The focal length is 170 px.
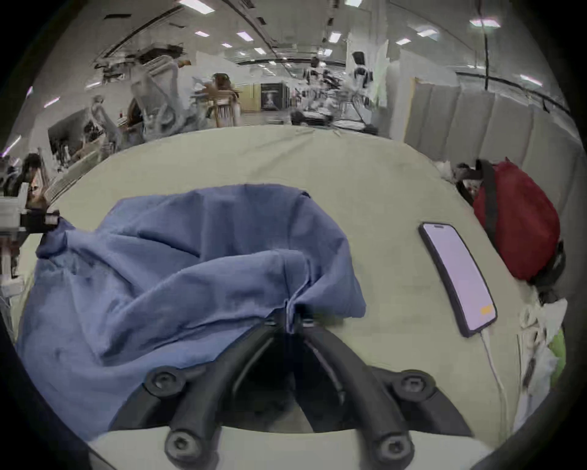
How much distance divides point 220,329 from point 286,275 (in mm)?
59

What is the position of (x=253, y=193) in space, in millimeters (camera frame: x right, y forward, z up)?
(-36, 151, 37)

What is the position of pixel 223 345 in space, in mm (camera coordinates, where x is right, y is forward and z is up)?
(-43, 87, -67)

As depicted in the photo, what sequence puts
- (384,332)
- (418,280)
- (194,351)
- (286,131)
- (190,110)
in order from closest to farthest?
(194,351) < (384,332) < (418,280) < (286,131) < (190,110)

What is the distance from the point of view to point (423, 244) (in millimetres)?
182

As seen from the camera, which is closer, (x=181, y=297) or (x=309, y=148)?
(x=181, y=297)

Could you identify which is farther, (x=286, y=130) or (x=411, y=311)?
(x=286, y=130)

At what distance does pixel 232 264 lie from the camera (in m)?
0.112

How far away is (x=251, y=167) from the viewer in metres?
0.310

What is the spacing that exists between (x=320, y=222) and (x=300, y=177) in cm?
17.0

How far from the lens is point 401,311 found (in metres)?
0.124

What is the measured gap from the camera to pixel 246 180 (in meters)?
0.267

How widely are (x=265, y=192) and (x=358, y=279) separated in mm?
114

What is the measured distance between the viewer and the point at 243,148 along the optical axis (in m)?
0.402

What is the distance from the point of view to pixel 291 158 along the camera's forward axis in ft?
1.150

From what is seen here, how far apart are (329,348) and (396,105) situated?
3.077 meters

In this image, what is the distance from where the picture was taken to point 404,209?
0.233m

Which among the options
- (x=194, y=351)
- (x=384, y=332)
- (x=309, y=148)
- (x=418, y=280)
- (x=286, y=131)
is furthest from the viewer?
(x=286, y=131)

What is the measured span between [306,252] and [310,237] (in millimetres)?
12

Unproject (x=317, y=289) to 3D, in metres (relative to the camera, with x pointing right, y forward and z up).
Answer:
(0.015, 0.106, -0.034)

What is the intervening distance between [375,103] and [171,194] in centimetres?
343.3

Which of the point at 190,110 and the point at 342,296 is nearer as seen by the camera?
the point at 342,296

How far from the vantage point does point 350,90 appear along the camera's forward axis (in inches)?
71.48
